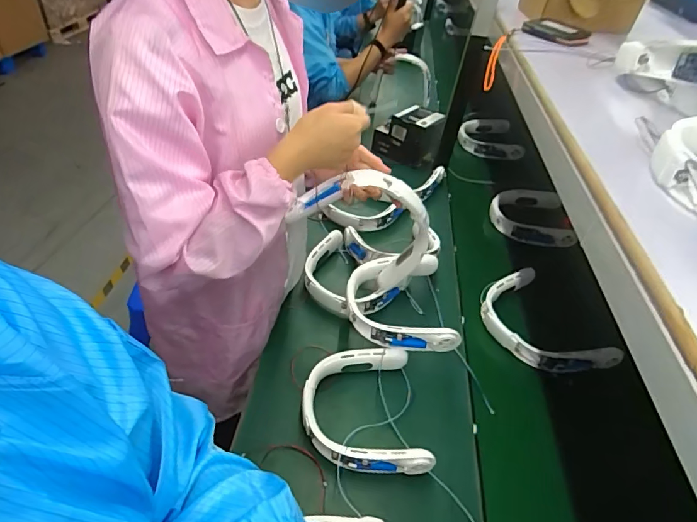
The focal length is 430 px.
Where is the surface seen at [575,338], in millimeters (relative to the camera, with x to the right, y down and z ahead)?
(476, 165, 976)

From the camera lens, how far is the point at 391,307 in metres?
1.034

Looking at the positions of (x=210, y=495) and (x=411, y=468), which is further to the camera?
(x=411, y=468)

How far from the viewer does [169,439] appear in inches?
12.66

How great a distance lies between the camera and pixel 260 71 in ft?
1.820

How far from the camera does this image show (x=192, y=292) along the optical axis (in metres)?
0.690

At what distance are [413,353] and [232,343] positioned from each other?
366mm

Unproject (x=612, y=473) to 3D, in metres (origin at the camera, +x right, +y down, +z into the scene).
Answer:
(0.440, 0.360, 0.781)

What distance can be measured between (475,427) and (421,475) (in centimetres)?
15.8

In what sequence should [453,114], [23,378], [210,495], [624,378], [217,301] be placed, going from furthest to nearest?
[453,114], [624,378], [217,301], [210,495], [23,378]

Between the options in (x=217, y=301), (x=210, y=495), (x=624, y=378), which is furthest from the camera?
(x=624, y=378)

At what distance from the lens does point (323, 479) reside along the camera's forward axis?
694 millimetres

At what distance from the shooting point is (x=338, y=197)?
0.700 m

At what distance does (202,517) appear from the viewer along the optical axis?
0.348 meters

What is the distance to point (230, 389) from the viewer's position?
818 mm

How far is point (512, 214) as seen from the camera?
4.404 ft

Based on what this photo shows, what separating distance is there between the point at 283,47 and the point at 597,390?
845mm

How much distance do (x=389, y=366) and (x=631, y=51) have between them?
649mm

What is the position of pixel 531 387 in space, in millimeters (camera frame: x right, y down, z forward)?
(356, 251, 898)

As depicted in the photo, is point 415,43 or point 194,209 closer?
point 194,209

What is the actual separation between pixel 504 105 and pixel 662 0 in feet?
1.579

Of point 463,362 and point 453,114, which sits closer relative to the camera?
point 463,362

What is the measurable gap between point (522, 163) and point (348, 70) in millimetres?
700
